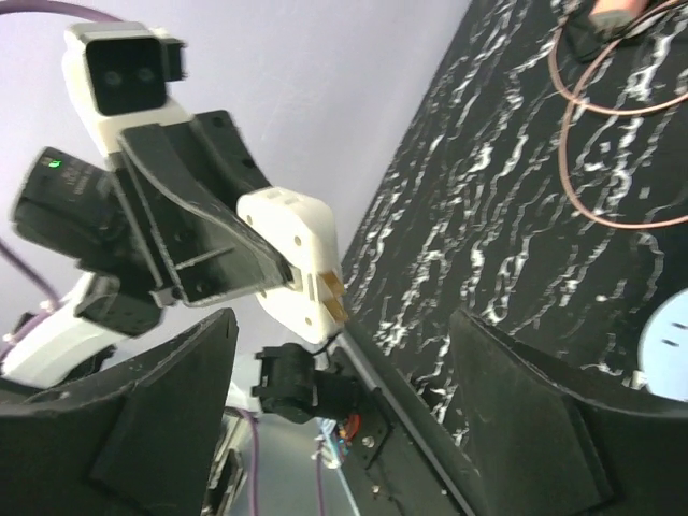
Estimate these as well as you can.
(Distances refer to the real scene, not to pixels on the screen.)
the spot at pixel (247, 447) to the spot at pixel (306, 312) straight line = 77.9 centimeters
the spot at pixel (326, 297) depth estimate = 17.5 centimeters
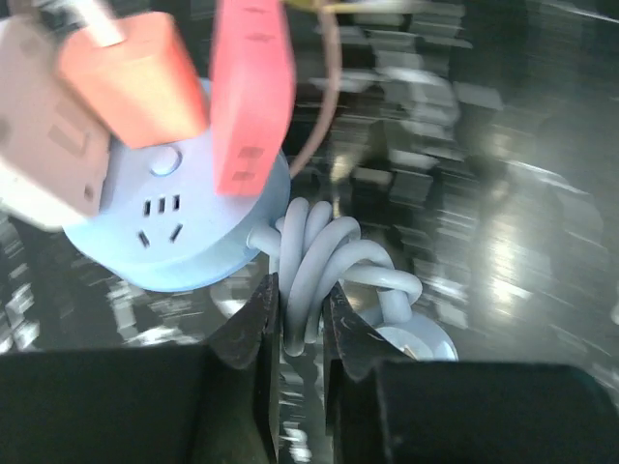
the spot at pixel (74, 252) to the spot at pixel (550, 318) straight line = 31.1 centimeters
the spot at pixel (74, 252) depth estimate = 27.8 centimeters
